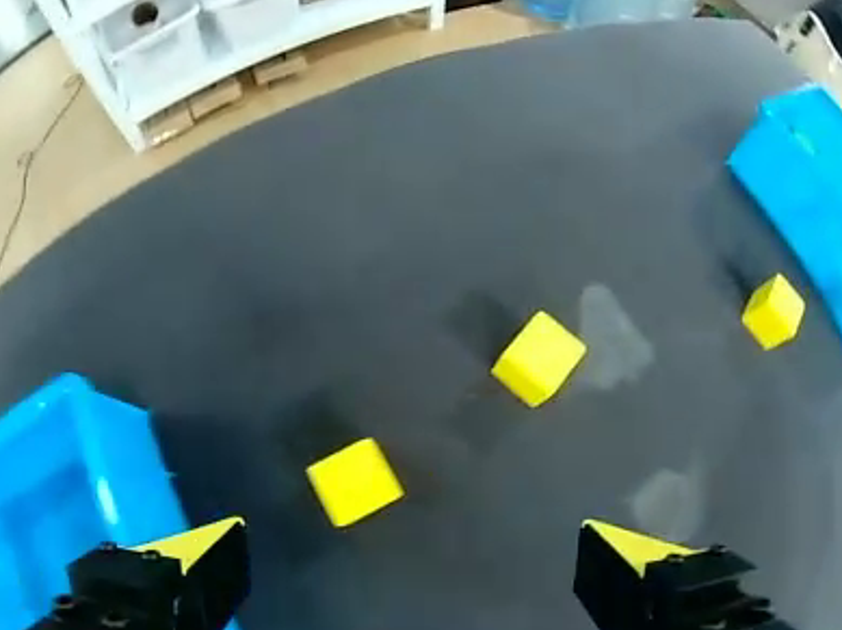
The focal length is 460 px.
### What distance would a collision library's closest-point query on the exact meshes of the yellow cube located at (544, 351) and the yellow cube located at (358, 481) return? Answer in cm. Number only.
6.9

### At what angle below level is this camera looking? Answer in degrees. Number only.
68

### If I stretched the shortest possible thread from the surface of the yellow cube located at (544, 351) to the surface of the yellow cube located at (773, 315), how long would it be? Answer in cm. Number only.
13.5

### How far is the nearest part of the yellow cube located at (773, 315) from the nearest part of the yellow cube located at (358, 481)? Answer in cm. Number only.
23.9

